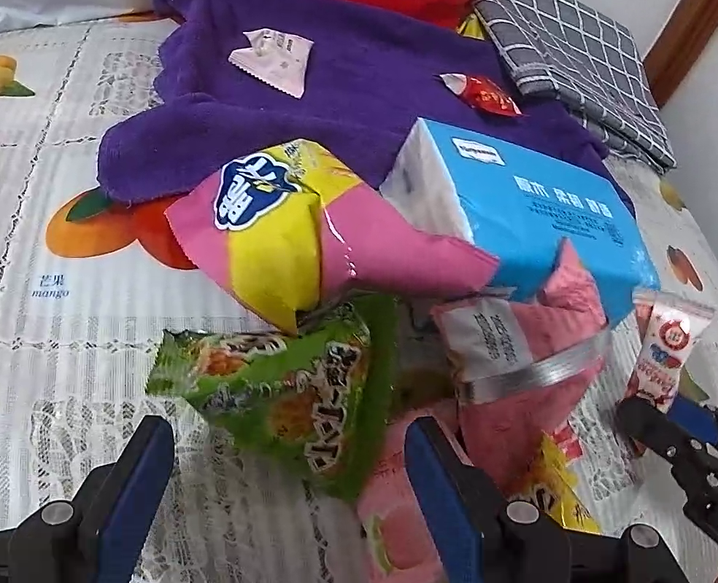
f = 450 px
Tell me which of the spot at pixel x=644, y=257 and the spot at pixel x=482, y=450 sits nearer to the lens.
The spot at pixel x=482, y=450
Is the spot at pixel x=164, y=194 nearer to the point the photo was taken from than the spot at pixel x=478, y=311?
Nope
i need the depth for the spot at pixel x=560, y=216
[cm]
Approximately 20.1 centimeters
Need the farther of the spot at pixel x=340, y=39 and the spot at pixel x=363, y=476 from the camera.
The spot at pixel x=340, y=39
